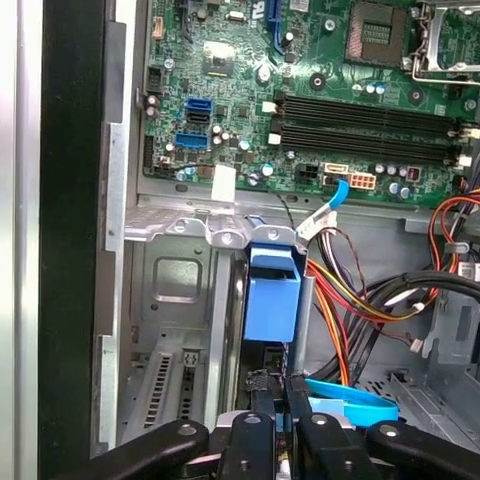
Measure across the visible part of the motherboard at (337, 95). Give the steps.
Real size ≈ 25.2 cm
Edges: (146, 78), (476, 108)
Size in pixels = sqrt((476 - 146)^2 + (108 - 78)^2) = 331 px
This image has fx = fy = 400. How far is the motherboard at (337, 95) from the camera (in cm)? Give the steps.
Distance = focal length * real size / size in pixels = 400 * 25.2 / 331 = 30.5 cm
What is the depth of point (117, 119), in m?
0.138
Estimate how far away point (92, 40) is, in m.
0.128
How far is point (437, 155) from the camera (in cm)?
30.6
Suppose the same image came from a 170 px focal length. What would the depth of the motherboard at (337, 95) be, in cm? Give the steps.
Distance = focal length * real size / size in pixels = 170 * 25.2 / 331 = 12.9 cm
